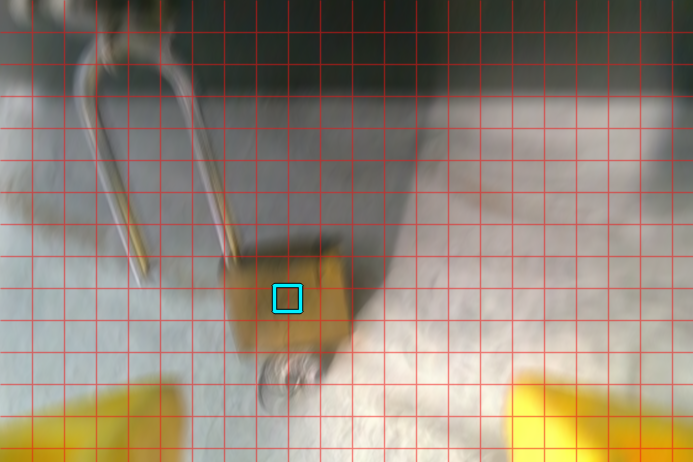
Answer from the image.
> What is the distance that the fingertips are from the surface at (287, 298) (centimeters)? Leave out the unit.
3.0
